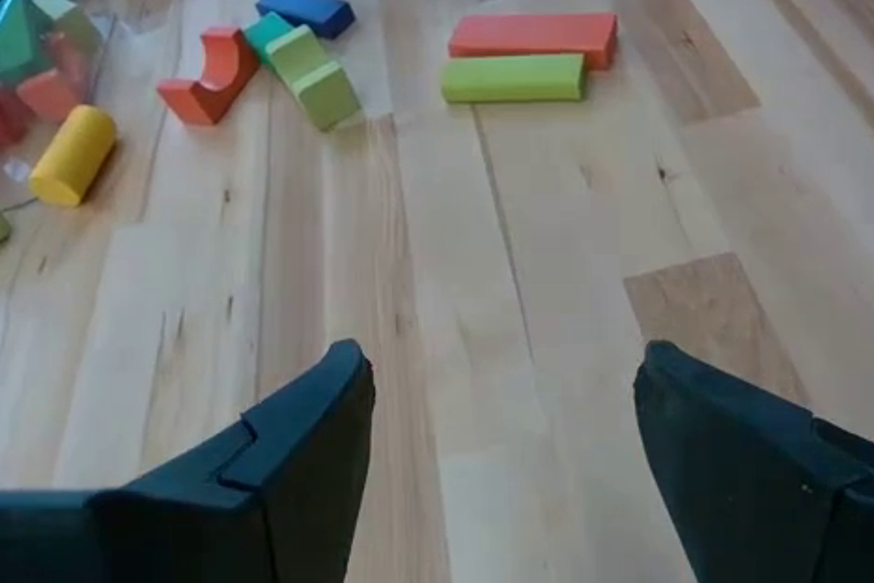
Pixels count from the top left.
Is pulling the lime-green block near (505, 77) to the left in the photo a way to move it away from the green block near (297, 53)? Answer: No
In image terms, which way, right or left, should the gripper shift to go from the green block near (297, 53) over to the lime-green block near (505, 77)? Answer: Right
